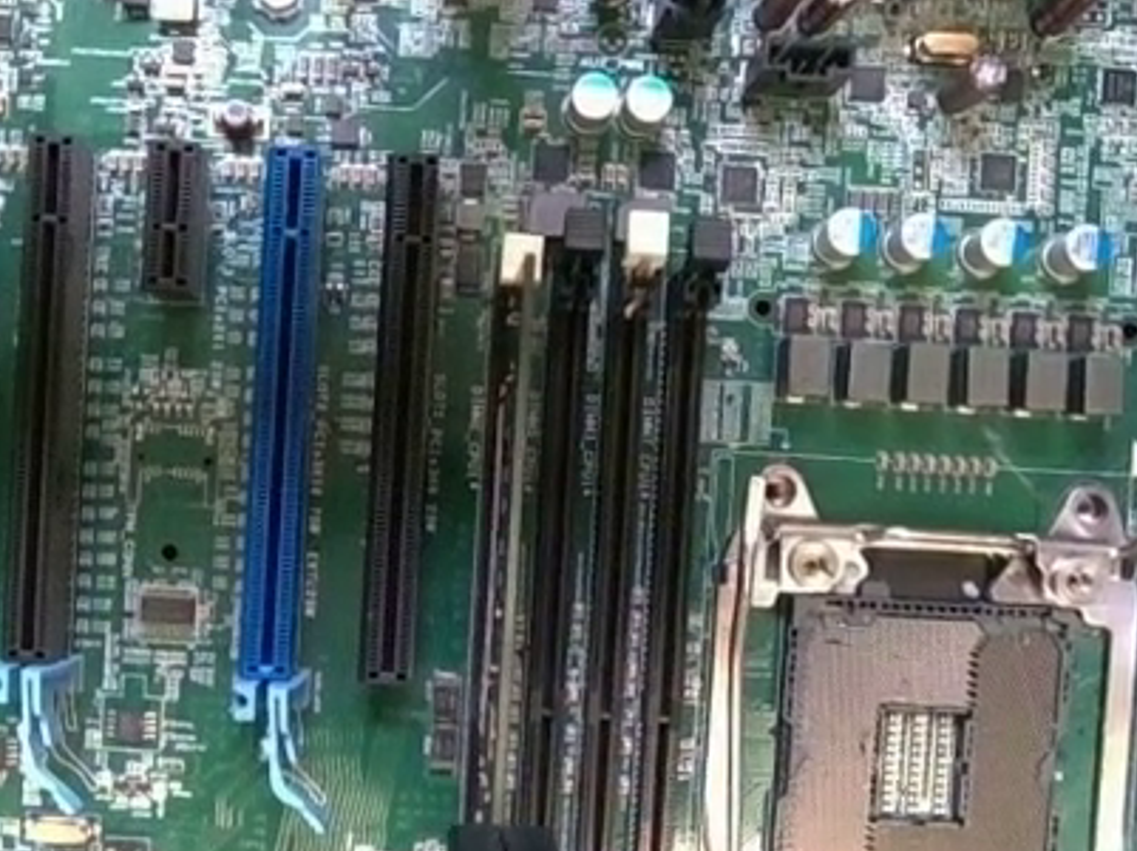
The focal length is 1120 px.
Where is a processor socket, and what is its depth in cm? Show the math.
Pixel: (920, 758)
Edge pixels: (713, 714), (1132, 737)
Span in the image = √((1132 − 713)² + (737 − 714)²) = 420 px
True span ≈ 7.6 cm
Distance from the camera = focal length × true span ÷ span in the image = 1120 × 7.6 ÷ 420 = 20.3 cm
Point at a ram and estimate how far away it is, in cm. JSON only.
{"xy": [491, 557], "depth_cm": 19.7}
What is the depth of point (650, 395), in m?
0.20
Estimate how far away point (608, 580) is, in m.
0.20
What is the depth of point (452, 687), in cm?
19.9
